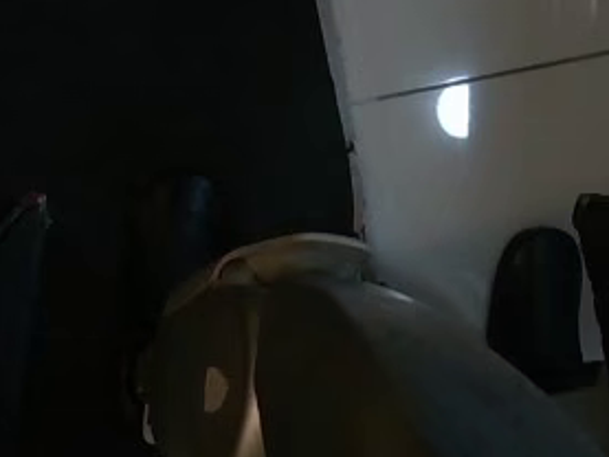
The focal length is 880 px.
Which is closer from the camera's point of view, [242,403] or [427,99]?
[242,403]

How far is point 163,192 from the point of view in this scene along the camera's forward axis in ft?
1.952

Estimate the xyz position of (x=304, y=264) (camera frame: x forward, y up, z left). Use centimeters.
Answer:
(29.2, -1.1, -0.1)

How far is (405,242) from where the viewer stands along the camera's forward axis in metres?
0.642

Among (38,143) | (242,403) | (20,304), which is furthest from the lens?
(38,143)

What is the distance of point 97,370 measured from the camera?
60.0 cm

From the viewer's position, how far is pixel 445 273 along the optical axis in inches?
25.64

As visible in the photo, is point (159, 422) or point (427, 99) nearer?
point (159, 422)

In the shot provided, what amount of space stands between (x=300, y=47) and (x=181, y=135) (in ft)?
0.331

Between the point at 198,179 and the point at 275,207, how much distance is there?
57mm

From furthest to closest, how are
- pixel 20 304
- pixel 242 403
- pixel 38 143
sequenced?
pixel 38 143 > pixel 242 403 > pixel 20 304

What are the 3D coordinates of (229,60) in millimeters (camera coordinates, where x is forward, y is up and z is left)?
(591, 114, 49)

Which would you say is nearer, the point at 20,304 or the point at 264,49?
the point at 20,304

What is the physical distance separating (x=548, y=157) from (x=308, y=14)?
20.5 cm

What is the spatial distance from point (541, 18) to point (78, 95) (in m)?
0.332

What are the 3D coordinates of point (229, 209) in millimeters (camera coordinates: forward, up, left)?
(608, 13, 50)

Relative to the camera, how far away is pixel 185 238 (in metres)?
0.595

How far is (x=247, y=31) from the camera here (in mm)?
591

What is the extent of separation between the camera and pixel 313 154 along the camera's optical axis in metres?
0.614

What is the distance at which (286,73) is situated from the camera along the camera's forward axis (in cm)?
60.1

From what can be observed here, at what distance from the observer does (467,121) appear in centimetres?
63.6

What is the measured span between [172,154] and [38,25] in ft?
0.400

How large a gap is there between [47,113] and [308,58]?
0.179 m
